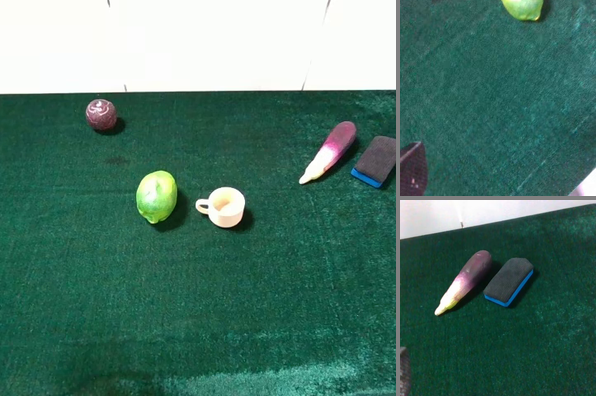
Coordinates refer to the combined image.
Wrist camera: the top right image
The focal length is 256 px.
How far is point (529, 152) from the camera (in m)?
0.399
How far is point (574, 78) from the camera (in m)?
0.418
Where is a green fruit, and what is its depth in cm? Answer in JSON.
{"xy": [522, 4], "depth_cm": 39.0}
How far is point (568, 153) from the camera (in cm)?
39.8
